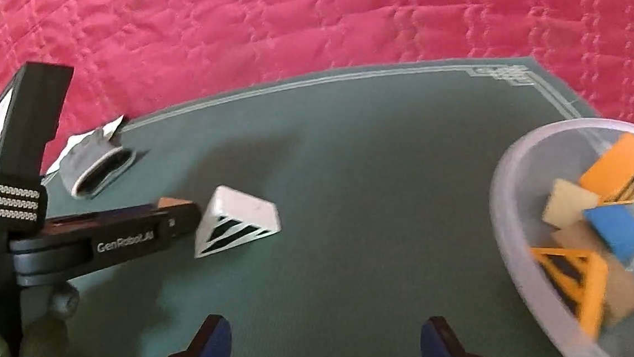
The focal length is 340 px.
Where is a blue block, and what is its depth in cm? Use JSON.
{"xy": [614, 223], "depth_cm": 13.5}
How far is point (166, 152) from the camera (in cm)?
34.9
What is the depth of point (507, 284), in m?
0.154
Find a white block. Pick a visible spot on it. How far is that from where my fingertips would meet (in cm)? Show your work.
Where the fingertips would meet: at (326, 324), depth ≈ 12.9 cm
White block: at (238, 218), depth ≈ 20.3 cm
Forward = object depth - fingertip depth = 20.3 - 12.9 = 7.4 cm
Right of the fingertips ≈ -5.3 cm
Down from the fingertips ≈ -4.3 cm
Distance = √(forward² + right² + down²) = √(7.4² + (-5.3)² + (-4.3)²) = 10.1 cm
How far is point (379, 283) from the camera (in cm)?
17.2
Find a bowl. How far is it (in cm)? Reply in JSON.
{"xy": [546, 160], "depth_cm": 18.3}
